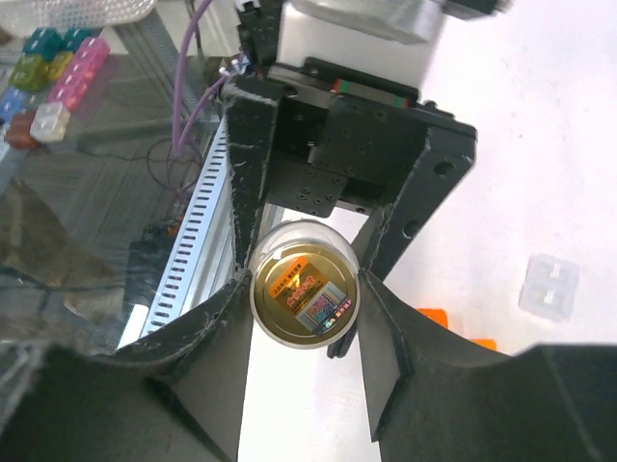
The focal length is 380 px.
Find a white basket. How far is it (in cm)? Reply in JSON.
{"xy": [22, 16], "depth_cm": 63.1}
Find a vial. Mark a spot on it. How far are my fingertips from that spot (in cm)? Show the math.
Where the fingertips would meet: at (306, 278), depth ~ 14.9 cm
Vial: at (305, 289), depth ~ 13.6 cm
Ahead = object depth - fingertip depth = 13.6 - 14.9 = -1.3 cm
Right of the fingertips ~ 0.0 cm
Down from the fingertips ~ 0.3 cm
Total distance = sqrt(ahead**2 + right**2 + down**2) = sqrt((-1.3)**2 + 0.0**2 + 0.3**2) = 1.3 cm
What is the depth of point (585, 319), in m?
0.36
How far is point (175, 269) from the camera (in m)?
0.45
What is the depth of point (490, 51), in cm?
52.5
